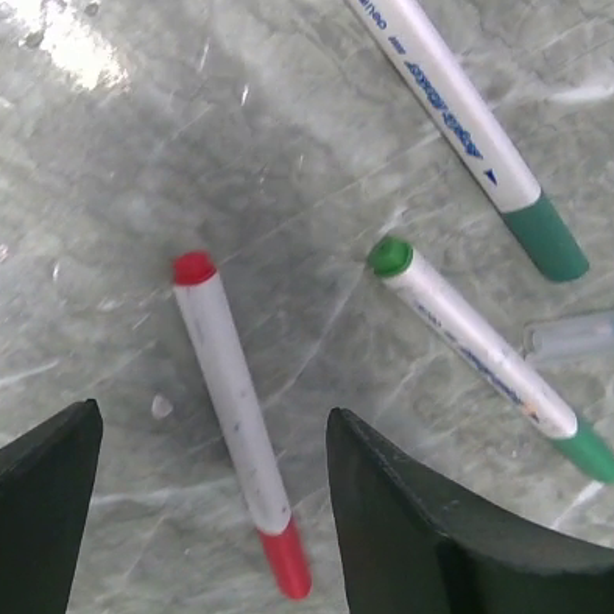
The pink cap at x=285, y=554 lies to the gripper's right.
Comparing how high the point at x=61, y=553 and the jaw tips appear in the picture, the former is lower.
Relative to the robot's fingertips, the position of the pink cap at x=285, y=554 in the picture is lower.
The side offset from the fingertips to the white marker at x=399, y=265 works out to 5 centimetres right.
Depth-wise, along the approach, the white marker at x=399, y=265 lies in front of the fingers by 5 centimetres.
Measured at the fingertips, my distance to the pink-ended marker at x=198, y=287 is 4 centimetres.
